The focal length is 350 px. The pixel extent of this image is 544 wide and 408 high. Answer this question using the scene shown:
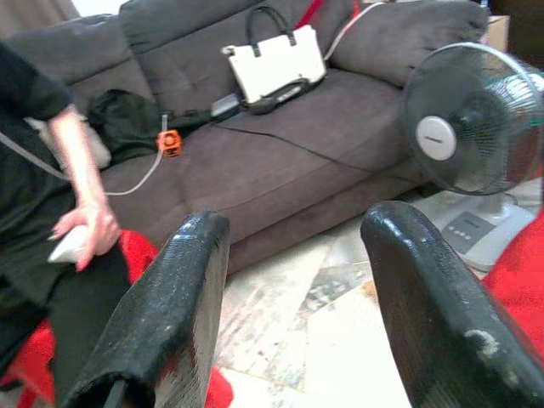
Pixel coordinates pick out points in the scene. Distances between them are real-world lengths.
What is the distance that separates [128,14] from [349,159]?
0.947m

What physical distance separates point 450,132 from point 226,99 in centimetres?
70.2

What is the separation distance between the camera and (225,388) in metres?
0.845

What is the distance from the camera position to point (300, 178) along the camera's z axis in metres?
0.922

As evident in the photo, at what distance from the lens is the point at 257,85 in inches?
43.43

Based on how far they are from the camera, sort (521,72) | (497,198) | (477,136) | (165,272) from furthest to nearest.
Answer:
(497,198)
(477,136)
(521,72)
(165,272)

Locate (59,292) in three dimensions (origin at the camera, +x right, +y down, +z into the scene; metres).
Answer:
(-0.354, 0.149, 0.571)

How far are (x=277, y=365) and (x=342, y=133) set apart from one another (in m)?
0.624

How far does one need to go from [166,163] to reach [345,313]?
26.77 inches

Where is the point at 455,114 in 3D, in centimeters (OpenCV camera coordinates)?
(37.0, -18.1, 70.0)

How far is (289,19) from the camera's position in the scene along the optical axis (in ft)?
3.980

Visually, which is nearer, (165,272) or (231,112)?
(165,272)

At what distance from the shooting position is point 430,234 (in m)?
0.077

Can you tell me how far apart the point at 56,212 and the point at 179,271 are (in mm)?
704

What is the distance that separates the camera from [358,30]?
1129 millimetres

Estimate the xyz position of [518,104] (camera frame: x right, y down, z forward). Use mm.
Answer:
(445, -178, 624)

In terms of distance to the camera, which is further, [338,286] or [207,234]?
[338,286]

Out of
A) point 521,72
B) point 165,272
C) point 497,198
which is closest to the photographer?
point 165,272

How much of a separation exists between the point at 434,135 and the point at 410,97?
11.5 cm

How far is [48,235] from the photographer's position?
62.6 centimetres

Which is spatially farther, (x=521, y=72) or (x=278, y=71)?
(x=278, y=71)

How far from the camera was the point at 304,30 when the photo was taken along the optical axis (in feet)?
3.676

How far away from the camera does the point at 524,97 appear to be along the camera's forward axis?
0.611 m
